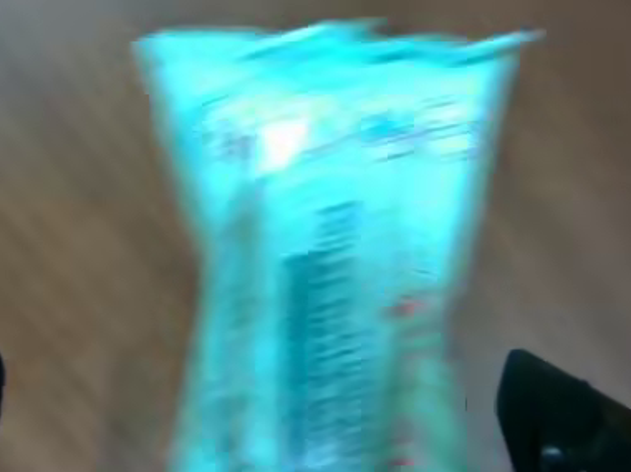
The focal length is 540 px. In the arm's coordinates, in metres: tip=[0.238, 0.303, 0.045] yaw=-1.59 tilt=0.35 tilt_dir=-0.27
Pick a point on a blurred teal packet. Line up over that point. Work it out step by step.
Blurred teal packet: pixel (328, 298)
Going straight down, the gripper lands at: (239, 323)
Error right in the image ≈ 0.020 m
Error up in the image ≈ 0.006 m
Image right, in the arm's axes = (cos(yaw), sin(yaw)) = (cos(-1.59), sin(-1.59)) = (-0.019, -1.000)
Image up, in the arm's axes = (-sin(yaw), cos(yaw)) = (1.000, -0.019)
Move = error right × image right + error up × image up = 0.020 × (-0.019, -1.000) + 0.006 × (1.000, -0.019) = (0.006, -0.020) m
New position = tip + move = (0.238, 0.303) + (0.006, -0.020) = (0.244, 0.283) m
Length of the move = √(0.006² + (-0.020)²) = 0.021 m
Lined up already (within 0.02 m)? 0.021 ≥ 0.02, so no
